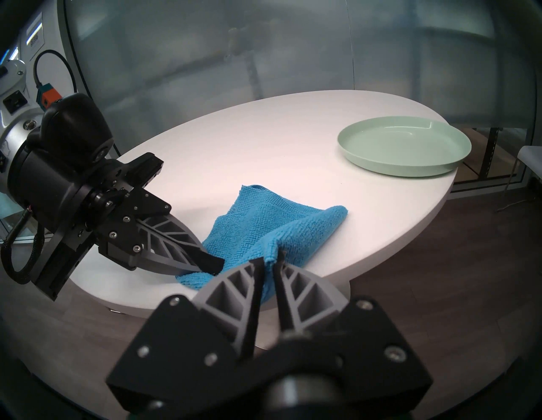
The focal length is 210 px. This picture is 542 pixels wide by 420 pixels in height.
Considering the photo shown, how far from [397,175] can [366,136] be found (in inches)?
5.20

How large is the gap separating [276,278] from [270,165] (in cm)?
25.1

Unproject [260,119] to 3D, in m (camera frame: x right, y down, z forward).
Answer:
(-0.021, -0.244, 0.577)

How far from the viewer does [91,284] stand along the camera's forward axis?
0.197 metres

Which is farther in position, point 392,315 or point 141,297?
point 392,315

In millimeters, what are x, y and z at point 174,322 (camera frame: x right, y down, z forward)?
(-31, 39, 63)

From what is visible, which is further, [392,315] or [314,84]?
[314,84]

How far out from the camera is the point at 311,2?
0.690 meters

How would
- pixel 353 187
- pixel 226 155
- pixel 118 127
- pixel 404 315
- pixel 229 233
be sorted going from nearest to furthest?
pixel 229 233, pixel 353 187, pixel 226 155, pixel 404 315, pixel 118 127

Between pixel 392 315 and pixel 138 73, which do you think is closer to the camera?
pixel 392 315

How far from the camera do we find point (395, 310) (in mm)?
736

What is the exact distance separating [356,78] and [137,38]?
1.038m

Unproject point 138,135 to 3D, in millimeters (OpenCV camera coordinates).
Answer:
(-745, -399, 1108)

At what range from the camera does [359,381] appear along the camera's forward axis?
0.136 feet

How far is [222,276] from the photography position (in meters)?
0.097

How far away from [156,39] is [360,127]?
1032 millimetres

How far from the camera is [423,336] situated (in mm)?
627

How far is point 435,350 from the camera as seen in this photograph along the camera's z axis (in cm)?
57.5

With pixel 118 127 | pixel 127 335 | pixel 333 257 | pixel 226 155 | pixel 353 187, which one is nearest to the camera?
pixel 333 257

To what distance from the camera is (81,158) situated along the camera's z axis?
4.00 inches

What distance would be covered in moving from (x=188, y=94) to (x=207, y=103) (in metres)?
0.100

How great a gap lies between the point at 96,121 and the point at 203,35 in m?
1.004

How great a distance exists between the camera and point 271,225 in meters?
0.184
